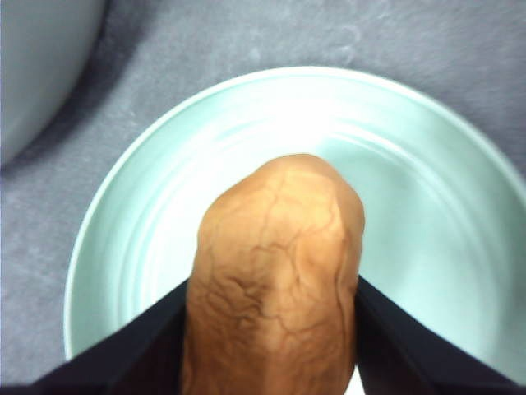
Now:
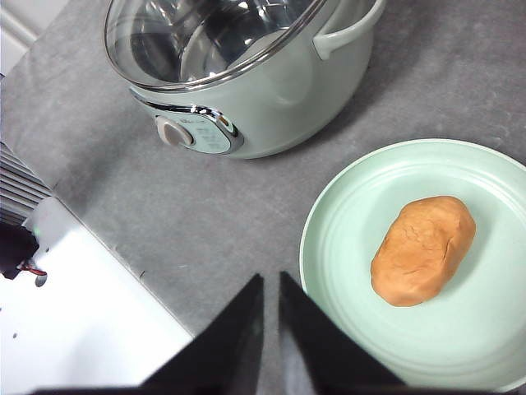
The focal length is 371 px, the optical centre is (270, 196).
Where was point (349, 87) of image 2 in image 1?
[74, 17]
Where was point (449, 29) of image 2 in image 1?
out of view
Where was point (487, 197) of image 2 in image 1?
[355, 155]
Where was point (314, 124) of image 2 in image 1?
[34, 104]
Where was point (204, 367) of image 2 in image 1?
on the gripper
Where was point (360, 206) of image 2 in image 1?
[164, 227]
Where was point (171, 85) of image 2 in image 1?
out of view
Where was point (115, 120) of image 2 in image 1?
out of view
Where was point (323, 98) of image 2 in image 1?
[15, 49]
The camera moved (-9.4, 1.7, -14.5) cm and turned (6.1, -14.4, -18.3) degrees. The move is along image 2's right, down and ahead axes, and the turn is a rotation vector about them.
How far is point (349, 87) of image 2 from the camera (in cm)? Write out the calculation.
In image 1: (74, 17)
Lens distortion: small
Corrected for the turn = (74, 17) rotated by (-6.1, 14.4, 18.3) degrees = (237, 42)
Shift in x = 237 - 349 = -112 px
Pixels from centre = 237 - 270 = -33 px
Depth = (focal length * move right - pixels from centre * move ahead) / shift = (371 * (-9.4) - (-33) * (-14.5)) / (-112) = (-3487.4 - 478.5) / (-112) = -3965.9 / (-112) = 35.4 cm
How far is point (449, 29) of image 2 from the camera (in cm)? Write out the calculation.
In image 1: out of view, so can't triangulate
Estimated depth ≈ 38.4 cm
